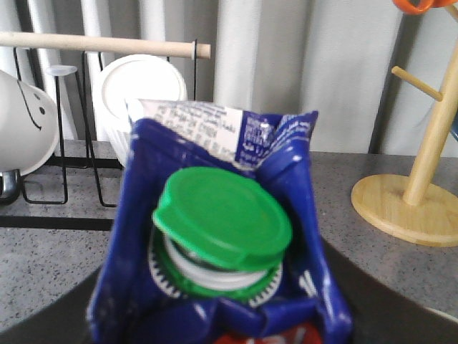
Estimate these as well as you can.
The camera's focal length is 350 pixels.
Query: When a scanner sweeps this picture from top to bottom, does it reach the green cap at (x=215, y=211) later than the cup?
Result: Yes
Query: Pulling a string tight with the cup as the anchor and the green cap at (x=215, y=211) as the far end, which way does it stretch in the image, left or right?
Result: Right
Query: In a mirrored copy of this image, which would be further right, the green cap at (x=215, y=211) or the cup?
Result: The cup
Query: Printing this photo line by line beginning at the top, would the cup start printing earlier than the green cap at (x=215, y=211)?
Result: Yes
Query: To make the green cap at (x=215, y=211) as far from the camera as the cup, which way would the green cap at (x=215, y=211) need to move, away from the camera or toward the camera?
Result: Away from the camera
